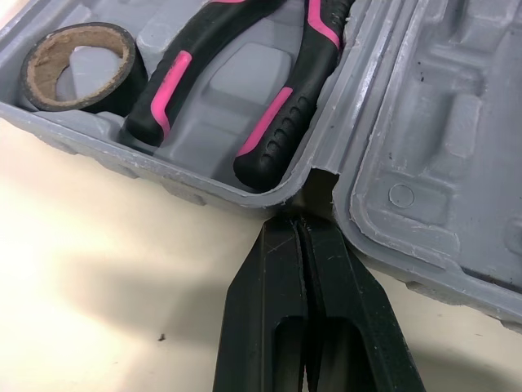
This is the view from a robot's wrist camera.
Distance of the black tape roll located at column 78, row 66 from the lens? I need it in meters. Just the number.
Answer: 0.112
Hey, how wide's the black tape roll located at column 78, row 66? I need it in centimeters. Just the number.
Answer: 4.0
